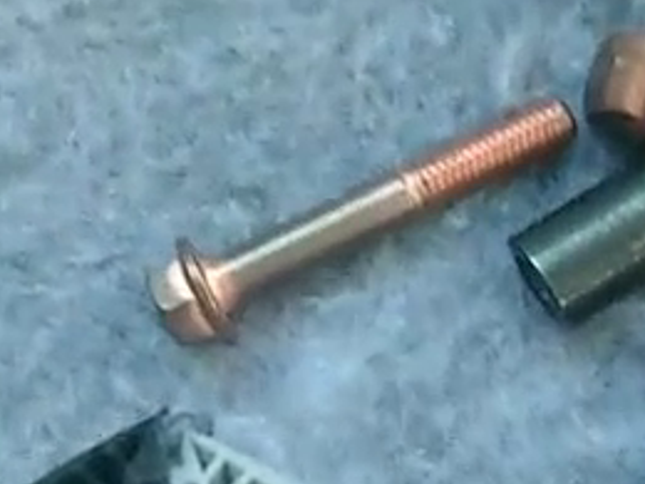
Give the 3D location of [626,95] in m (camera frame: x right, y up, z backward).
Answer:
(0.047, 0.023, -0.181)

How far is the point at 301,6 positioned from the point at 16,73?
53 mm

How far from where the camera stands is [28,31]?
0.200m

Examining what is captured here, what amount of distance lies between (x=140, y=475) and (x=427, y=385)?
8.1cm

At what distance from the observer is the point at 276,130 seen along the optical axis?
0.196 m

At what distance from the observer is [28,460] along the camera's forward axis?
19.5 cm

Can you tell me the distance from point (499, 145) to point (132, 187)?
2.50 inches

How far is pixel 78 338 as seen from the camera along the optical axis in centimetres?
19.6

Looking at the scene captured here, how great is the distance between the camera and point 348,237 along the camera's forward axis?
0.188 metres

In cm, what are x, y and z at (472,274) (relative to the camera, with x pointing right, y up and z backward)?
(2.5, -0.6, -19.3)

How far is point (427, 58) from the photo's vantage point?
19.6 cm

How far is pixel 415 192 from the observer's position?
0.187 m

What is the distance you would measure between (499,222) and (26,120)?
0.085 metres

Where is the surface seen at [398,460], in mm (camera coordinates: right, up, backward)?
(13, -37, -191)

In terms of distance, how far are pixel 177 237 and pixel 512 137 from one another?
0.059m

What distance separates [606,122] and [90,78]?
0.089 metres

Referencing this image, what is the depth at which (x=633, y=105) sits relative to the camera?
181 millimetres

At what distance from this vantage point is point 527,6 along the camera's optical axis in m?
0.195
